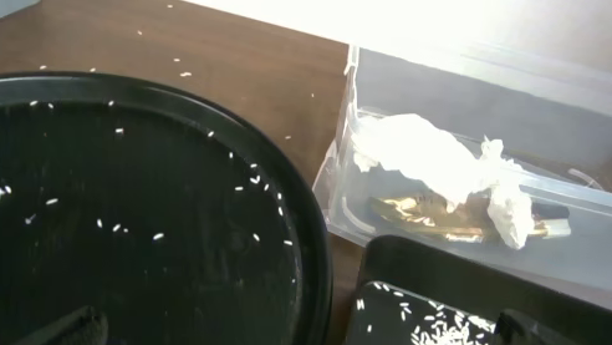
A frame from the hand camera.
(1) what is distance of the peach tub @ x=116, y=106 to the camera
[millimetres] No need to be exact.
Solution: This photo doesn't show any peach tub.
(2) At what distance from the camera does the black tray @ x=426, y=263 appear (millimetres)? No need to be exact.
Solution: 272 mm.
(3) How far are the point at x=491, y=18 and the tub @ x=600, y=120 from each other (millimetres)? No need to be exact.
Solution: 219 mm.
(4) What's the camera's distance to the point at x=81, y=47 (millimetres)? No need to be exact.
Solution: 439 mm.
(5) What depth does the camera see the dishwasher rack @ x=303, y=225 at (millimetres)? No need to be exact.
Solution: This photo doesn't show any dishwasher rack.
